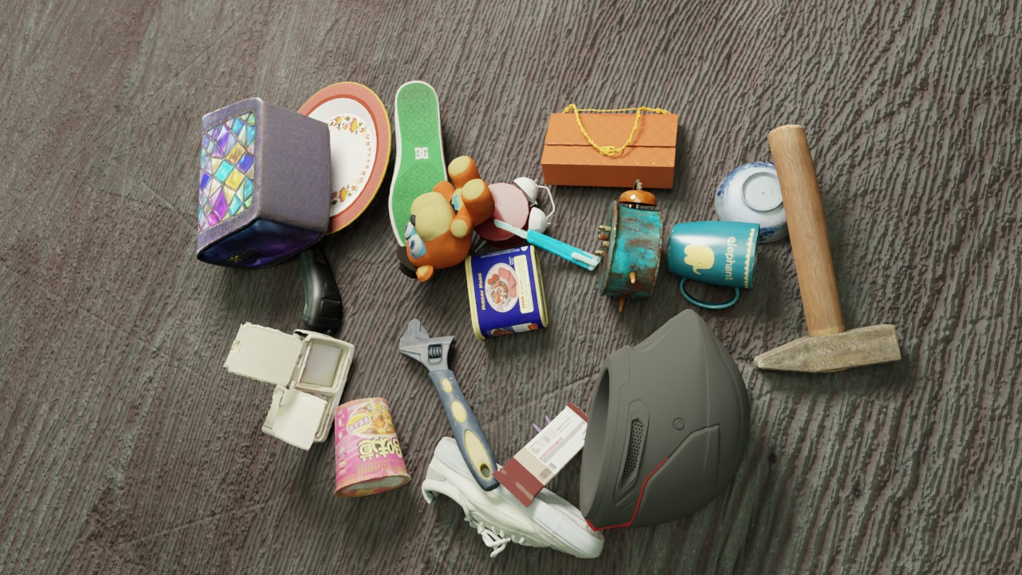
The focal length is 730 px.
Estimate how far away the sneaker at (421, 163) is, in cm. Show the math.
Edge pixels: (414, 80), (404, 245)
Real span across the line of sight ≈ 23.5 cm
Span in the image = √((414 − 404)² + (245 − 80)²) = 165 px
Distance from the camera = focal length × real span ÷ span in the image = 730 × 23.5 ÷ 165 = 104.0 cm
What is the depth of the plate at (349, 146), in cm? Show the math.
Edge pixels: (325, 87), (357, 218)
Real span across the line of sight ≈ 19.7 cm
Span in the image = √((357 − 325)² + (218 − 87)²) = 135 px
Distance from the camera = focal length × real span ÷ span in the image = 730 × 19.7 ÷ 135 = 106.5 cm
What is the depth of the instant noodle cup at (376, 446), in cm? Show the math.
Edge pixels: (373, 397), (373, 494)
Real span across the line of sight ≈ 12.6 cm
Span in the image = 494 − 397 = 97 px
Distance from the camera = focal length × real span ÷ span in the image = 730 × 12.6 ÷ 97 = 94.8 cm
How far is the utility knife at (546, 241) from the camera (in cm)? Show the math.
Edge pixels: (493, 222), (598, 264)
Real span across the line of sight ≈ 15.0 cm
Span in the image = √((598 − 493)² + (264 − 222)²) = 113 px
Distance from the camera = focal length × real span ÷ span in the image = 730 × 15.0 ÷ 113 = 96.9 cm
